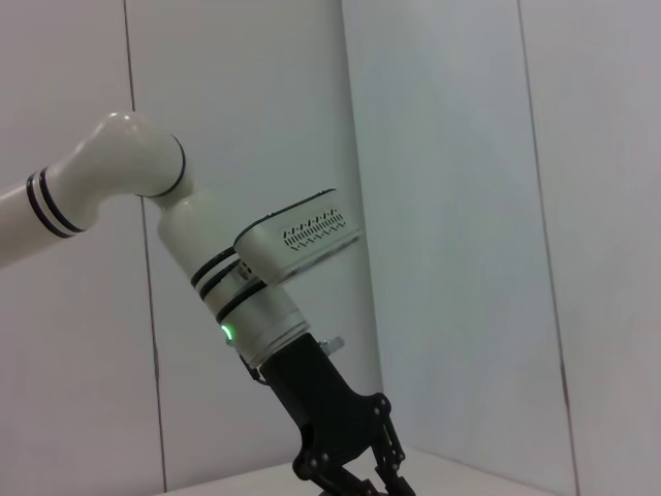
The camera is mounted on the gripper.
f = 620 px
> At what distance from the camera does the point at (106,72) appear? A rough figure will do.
about 889 mm
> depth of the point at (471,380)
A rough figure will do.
about 827 mm
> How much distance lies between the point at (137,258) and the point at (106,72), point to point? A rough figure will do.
about 266 mm
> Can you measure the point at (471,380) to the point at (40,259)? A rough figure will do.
about 599 mm
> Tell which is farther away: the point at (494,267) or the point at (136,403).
the point at (136,403)
